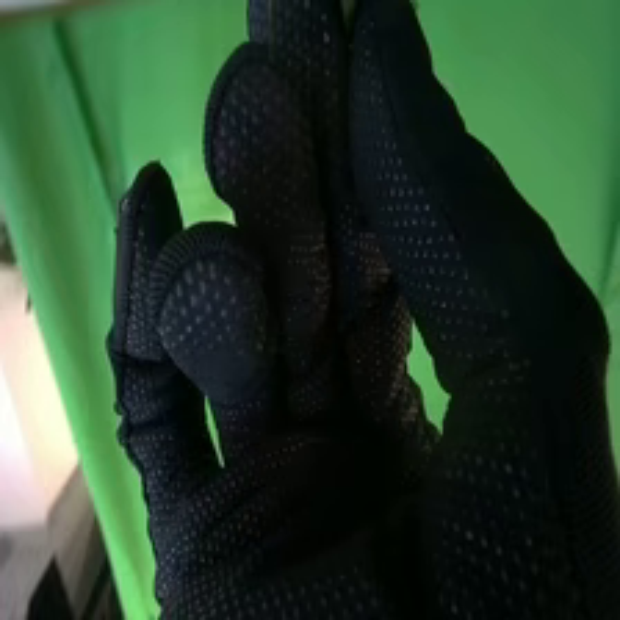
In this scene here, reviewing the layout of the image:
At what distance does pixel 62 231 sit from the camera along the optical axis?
75.4 centimetres

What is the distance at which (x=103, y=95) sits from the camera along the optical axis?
0.725 m

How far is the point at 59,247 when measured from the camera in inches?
29.82

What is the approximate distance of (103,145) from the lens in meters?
0.745

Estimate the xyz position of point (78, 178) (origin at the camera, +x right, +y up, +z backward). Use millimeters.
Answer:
(-563, 175, -745)

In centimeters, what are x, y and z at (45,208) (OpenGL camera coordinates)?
(-63.3, 13.2, -73.4)

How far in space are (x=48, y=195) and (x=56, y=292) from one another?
5.36 inches

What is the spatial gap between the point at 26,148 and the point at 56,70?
0.121 m

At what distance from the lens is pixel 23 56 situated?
653 mm

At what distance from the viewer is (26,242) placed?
72.3 cm

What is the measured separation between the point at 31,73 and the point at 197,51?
353mm

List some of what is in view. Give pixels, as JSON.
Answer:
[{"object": "green curtain", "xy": [546, 84]}]

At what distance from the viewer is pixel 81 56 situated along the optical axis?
0.701 meters

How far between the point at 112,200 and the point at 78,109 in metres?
0.130

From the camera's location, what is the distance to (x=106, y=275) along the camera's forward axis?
0.798 metres
